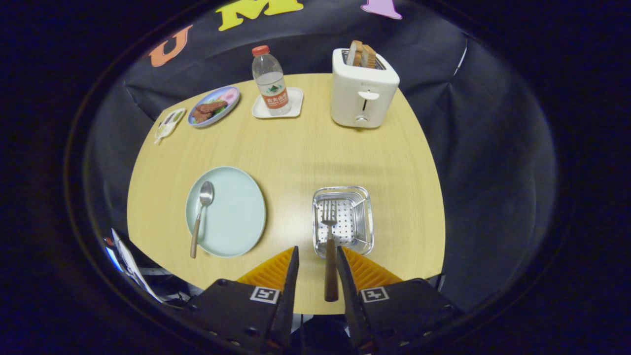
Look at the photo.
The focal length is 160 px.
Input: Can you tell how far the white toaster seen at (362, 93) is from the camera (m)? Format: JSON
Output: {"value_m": 0.228}
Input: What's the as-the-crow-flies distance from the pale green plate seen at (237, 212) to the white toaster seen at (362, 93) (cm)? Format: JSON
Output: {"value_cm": 34.7}
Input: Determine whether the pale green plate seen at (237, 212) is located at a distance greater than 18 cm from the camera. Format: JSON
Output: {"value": true}
